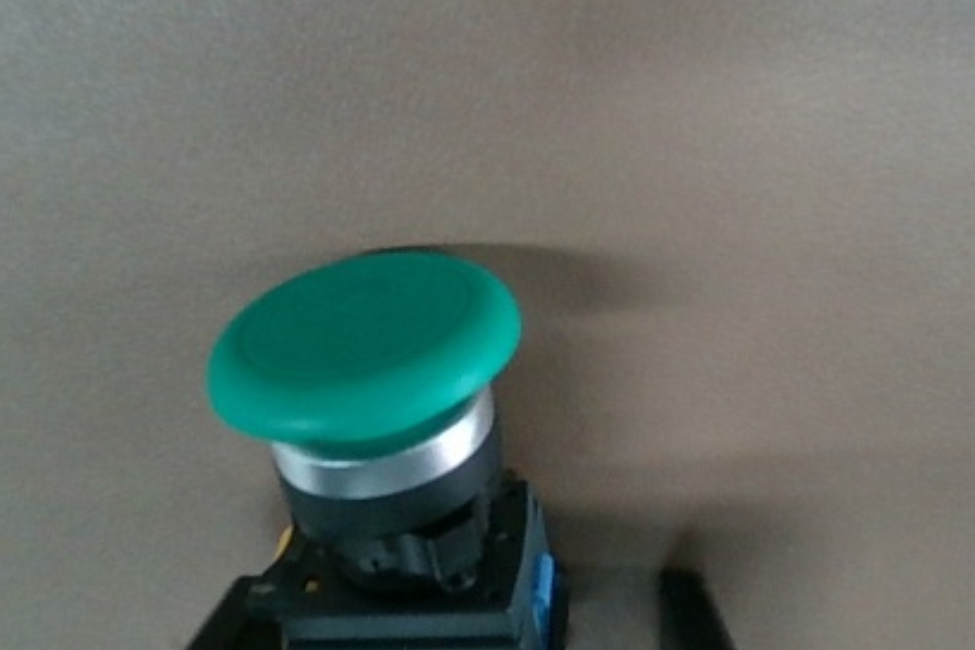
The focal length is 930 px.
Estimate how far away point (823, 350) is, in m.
0.130
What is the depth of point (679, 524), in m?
0.144
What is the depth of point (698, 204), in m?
0.124
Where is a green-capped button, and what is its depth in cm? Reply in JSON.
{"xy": [359, 352], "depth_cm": 11.1}
